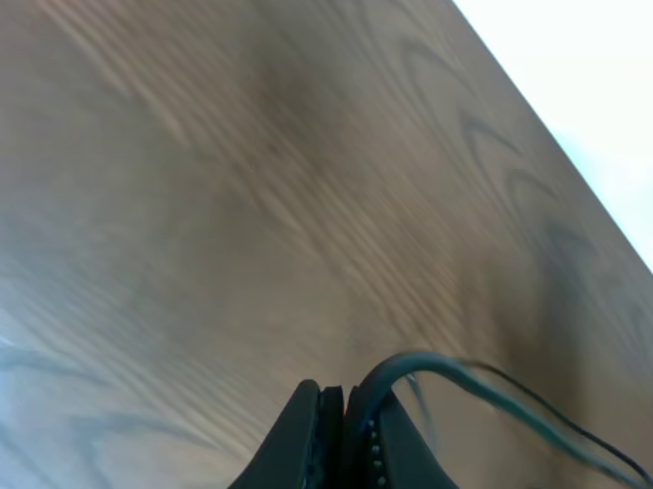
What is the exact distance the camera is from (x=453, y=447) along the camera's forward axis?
51.1cm

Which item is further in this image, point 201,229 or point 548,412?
point 548,412

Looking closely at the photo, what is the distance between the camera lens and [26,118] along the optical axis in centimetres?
33.7

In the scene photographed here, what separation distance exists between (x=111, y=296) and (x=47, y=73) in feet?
0.56

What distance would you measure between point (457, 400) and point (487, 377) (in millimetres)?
52

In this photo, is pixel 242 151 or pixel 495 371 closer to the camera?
pixel 242 151

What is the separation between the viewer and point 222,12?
0.41 meters

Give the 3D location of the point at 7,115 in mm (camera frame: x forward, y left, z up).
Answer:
(332, 225, 91)

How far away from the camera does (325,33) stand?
45.4 cm

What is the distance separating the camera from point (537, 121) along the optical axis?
1.967 ft

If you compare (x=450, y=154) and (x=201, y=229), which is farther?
(x=450, y=154)

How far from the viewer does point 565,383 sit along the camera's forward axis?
0.61 m

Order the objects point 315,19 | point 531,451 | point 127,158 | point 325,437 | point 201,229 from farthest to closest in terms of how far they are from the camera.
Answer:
point 531,451 → point 315,19 → point 201,229 → point 127,158 → point 325,437

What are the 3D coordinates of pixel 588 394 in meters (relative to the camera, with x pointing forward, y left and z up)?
(0.630, -0.367, -0.210)

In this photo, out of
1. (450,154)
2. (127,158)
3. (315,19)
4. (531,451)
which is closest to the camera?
(127,158)

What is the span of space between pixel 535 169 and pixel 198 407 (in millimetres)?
492

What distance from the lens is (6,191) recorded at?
330mm

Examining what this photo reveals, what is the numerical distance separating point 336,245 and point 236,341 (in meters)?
0.13

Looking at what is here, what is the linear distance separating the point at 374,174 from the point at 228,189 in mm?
154

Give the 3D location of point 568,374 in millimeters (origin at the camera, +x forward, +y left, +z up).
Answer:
(612, -328, -177)

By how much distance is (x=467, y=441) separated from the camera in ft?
1.71

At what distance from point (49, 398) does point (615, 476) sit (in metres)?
0.73

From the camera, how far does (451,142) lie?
0.53 meters
